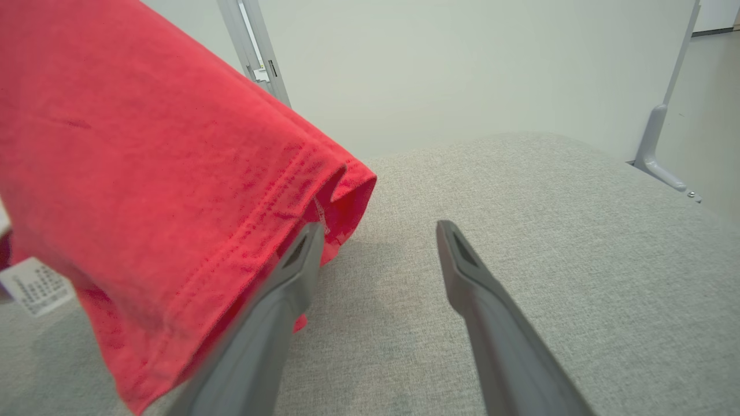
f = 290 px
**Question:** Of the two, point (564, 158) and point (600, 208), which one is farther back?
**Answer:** point (564, 158)

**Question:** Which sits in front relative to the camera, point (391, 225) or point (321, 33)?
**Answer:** point (391, 225)

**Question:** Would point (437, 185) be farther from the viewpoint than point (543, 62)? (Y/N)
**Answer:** N

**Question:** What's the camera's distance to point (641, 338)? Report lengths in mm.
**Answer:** 164 millimeters

